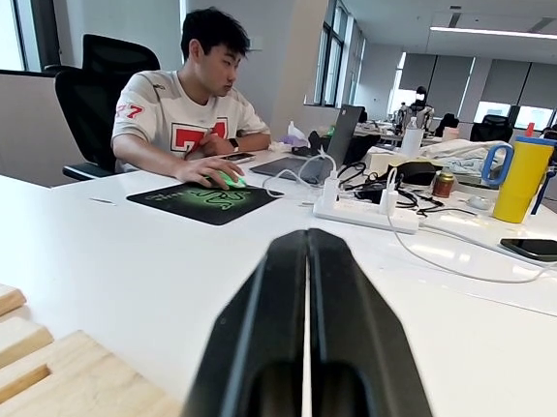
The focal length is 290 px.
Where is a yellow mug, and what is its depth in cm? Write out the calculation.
Location: (516, 181)
Opposite edges: (506, 221), (538, 138)
Size in pixels = √((538 − 506)² + (221 − 138)²) = 89 px
Real size ≈ 20.0 cm
Distance from the camera = focal length × real size ÷ size in pixels = 290 × 20.0 ÷ 89 = 65.2 cm
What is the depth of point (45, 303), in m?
0.297
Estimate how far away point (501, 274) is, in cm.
47.0
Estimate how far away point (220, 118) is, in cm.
121.5
